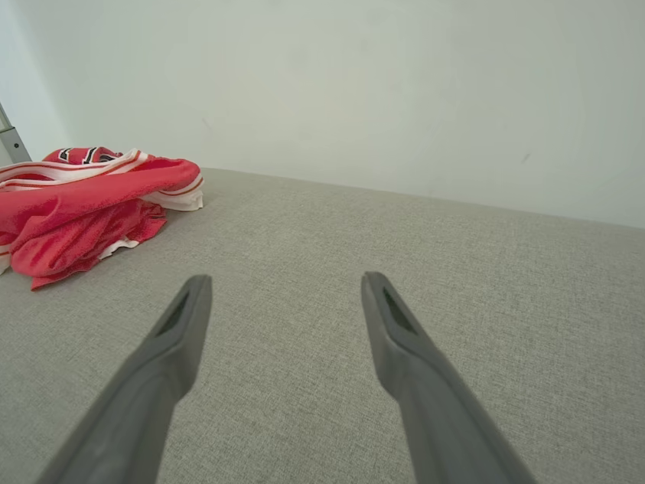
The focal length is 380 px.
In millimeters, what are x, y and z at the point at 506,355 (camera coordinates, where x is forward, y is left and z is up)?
(220, -108, -67)

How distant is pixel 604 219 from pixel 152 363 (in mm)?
611

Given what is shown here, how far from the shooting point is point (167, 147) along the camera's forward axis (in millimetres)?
853

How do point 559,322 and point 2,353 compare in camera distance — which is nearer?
point 559,322

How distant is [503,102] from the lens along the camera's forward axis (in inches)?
20.32

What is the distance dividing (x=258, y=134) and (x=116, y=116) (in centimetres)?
42.1

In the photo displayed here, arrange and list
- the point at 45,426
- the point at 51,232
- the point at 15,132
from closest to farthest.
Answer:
the point at 45,426 → the point at 51,232 → the point at 15,132

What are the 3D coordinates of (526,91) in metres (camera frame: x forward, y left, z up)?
(0.499, -0.258, 0.189)

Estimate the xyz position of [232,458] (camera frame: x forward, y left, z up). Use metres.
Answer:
(0.187, 0.048, -0.115)

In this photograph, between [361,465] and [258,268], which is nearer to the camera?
[361,465]

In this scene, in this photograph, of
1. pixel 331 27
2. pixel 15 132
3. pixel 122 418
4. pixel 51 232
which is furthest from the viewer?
pixel 15 132

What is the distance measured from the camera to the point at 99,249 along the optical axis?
0.354 m

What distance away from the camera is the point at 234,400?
0.698ft

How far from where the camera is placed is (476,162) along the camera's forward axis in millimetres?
567

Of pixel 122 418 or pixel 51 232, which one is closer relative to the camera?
pixel 122 418

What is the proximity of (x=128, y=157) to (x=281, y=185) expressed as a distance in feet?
0.570

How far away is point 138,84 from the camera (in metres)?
0.807

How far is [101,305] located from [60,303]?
46 millimetres

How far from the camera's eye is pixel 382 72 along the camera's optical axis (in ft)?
1.867

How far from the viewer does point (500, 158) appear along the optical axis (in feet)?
1.799

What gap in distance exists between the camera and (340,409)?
0.660 feet

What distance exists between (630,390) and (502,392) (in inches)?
2.55

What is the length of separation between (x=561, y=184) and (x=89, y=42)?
3.137 ft
